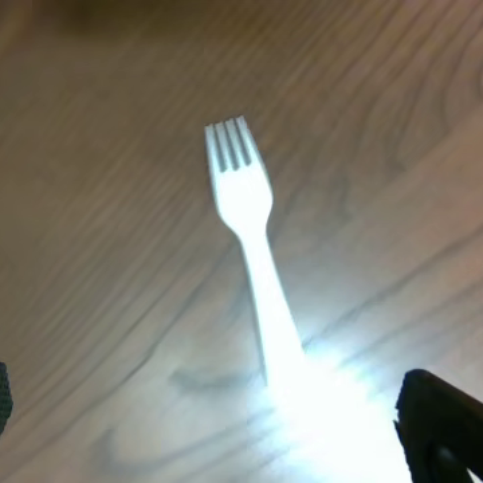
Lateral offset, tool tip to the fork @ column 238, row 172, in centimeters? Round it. Right: 2 cm.
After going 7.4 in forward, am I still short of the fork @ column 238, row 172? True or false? False.
